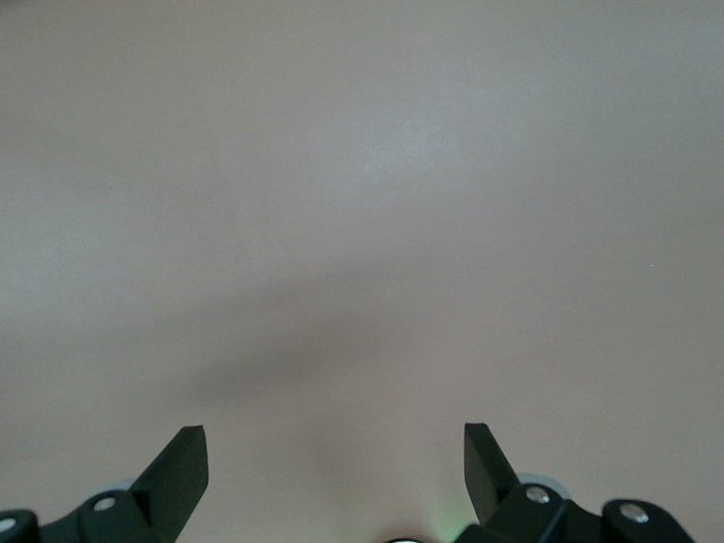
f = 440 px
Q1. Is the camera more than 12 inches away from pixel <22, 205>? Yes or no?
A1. yes

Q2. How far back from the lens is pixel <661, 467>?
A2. approximately 27.3 inches

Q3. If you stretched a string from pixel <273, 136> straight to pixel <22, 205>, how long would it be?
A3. approximately 15.0 inches

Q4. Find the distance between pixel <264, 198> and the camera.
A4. approximately 24.7 inches

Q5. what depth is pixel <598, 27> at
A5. approximately 23.2 inches

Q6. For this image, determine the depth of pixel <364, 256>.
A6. approximately 25.3 inches

